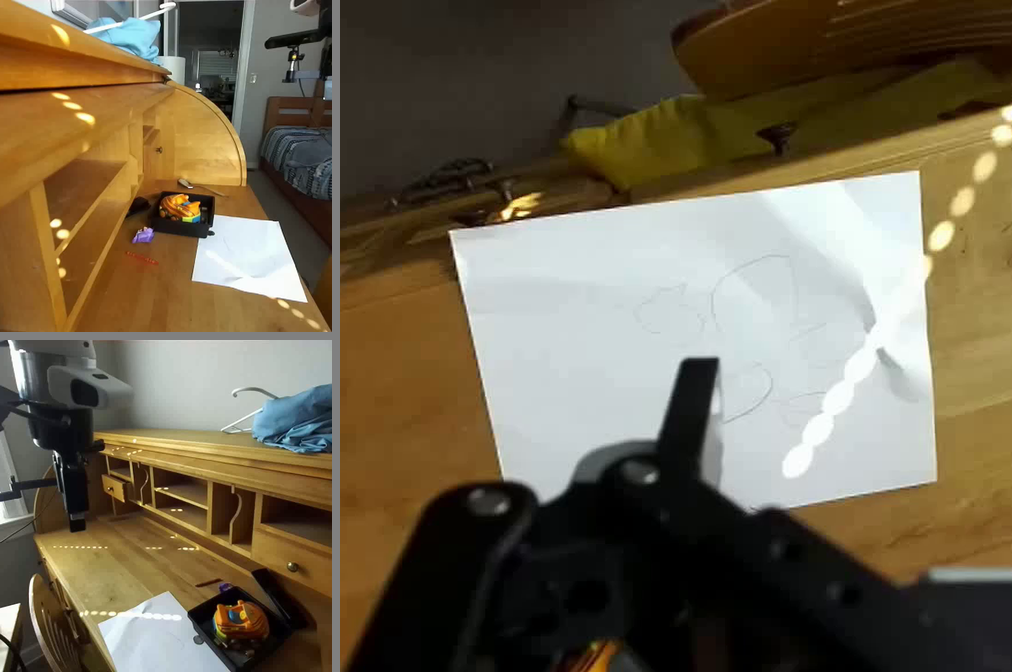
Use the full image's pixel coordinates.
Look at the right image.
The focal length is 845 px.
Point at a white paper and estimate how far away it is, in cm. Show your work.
Location: (697, 311)
Edges: (482, 386), (926, 330)
Apparent size = √((926 − 482)² + (386 − 330)²) = 448 px
True size ≈ 27.7 cm
Distance from the camera = focal length × true size / apparent size = 845 × 27.7 / 448 = 52.2 cm
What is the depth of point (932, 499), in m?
0.589
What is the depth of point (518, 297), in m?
0.494
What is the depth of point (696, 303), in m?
0.516
